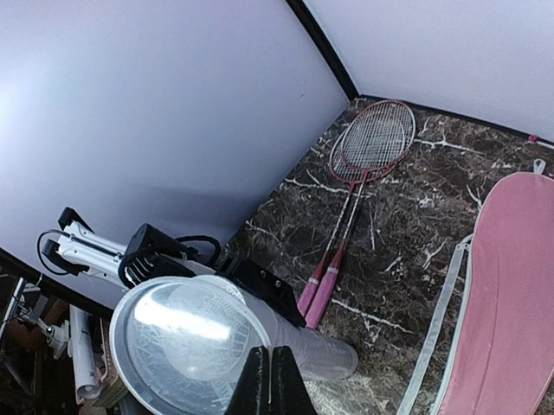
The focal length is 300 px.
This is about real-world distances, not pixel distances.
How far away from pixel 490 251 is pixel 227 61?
2.314 feet

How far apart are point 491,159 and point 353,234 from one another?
33.8 centimetres

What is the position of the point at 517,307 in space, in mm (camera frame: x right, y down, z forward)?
(377, 151, 323)

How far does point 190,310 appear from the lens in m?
0.108

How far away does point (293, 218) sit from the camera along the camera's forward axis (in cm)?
73.0

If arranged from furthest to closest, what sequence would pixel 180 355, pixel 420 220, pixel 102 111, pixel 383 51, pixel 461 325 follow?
pixel 383 51, pixel 102 111, pixel 420 220, pixel 461 325, pixel 180 355

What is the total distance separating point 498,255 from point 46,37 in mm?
962

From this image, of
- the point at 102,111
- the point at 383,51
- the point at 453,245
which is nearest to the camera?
the point at 453,245

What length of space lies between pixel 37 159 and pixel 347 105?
913mm

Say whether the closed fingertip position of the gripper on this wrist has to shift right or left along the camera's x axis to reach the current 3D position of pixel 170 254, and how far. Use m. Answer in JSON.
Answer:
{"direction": "left", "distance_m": 0.111}

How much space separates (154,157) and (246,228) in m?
0.311

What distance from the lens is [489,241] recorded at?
0.399 m

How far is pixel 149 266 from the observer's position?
21.8 centimetres

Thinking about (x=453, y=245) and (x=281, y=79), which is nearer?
(x=453, y=245)

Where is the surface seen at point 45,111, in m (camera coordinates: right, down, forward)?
(-0.491, -0.211, 0.500)

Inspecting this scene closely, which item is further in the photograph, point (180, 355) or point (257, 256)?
point (257, 256)

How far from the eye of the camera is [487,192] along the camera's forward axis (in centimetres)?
45.8

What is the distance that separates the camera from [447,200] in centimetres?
50.7

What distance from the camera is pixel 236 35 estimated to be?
0.662m

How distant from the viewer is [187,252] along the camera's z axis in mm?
344

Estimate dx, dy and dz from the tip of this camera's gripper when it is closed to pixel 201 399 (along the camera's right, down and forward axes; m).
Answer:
(-0.028, 0.028, 0.009)

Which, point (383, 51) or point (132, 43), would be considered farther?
point (383, 51)

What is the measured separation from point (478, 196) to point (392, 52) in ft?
1.335

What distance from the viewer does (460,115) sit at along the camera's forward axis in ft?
1.926

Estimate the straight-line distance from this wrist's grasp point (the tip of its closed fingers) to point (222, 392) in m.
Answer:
0.032

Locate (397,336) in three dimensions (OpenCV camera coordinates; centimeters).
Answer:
(21.3, 21.4, 42.9)

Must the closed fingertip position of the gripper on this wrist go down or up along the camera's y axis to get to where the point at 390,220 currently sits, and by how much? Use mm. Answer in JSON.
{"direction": "up", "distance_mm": 28}
